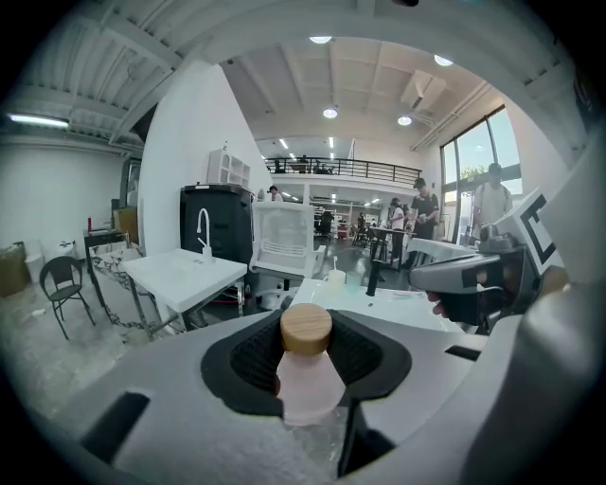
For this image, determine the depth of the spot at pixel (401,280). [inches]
76.4 in
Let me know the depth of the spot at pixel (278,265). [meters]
1.000 m
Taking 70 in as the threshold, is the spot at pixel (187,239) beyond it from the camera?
No
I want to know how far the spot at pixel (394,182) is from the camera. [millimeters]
5196 mm
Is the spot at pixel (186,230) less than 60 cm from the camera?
No
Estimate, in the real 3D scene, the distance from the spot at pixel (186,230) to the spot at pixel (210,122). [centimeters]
209.8 cm
